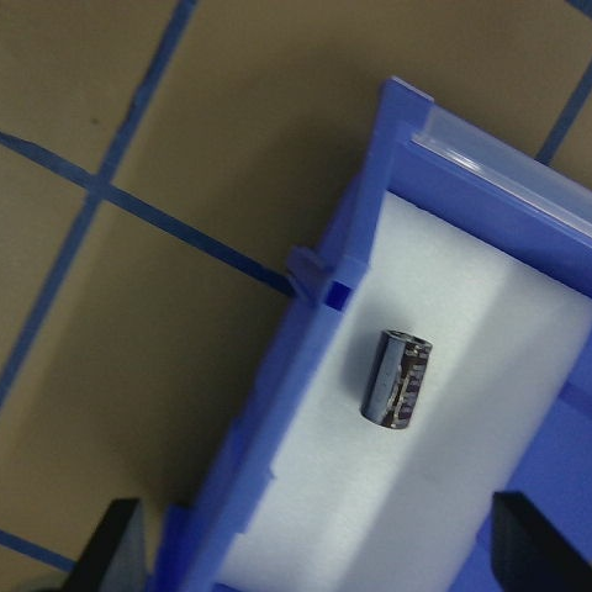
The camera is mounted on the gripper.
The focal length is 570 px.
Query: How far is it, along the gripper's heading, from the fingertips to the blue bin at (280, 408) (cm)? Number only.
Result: 8.7
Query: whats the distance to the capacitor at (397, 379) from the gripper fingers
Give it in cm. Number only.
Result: 19.5
